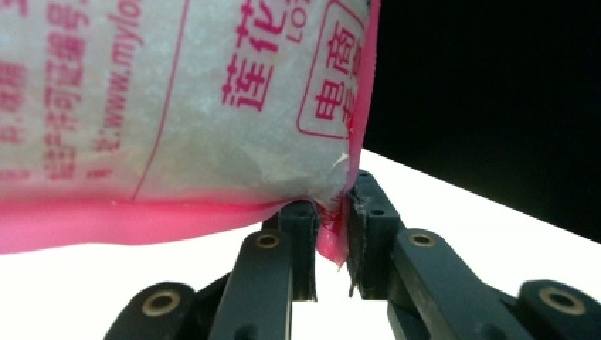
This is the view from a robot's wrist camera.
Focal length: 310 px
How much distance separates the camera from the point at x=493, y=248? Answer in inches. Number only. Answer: 9.3
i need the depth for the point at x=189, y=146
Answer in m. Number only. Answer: 0.064
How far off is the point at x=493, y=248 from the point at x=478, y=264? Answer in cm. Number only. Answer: 2.9
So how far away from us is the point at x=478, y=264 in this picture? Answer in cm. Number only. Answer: 21.8
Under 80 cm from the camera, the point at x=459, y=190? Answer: Yes
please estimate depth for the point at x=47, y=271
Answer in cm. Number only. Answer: 16.9
